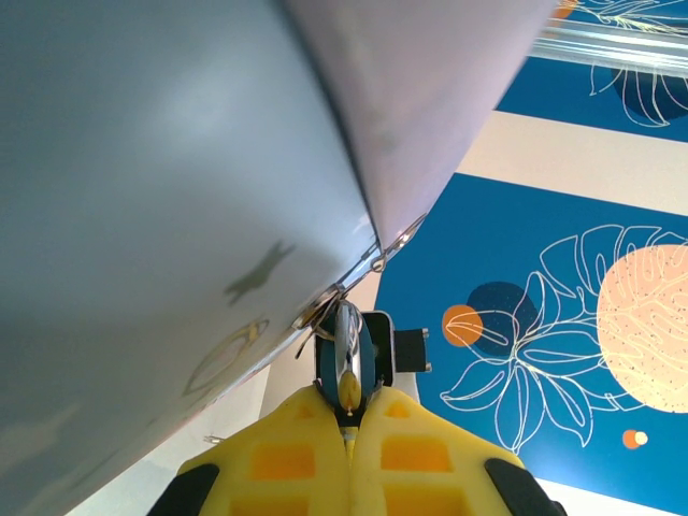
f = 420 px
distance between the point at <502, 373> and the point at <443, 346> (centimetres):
9.3
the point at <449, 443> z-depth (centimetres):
6.9
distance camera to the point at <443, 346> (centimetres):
62.8
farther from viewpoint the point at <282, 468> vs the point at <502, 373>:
point at <502, 373>
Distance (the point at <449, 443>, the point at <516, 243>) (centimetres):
61.8
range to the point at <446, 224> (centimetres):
64.8
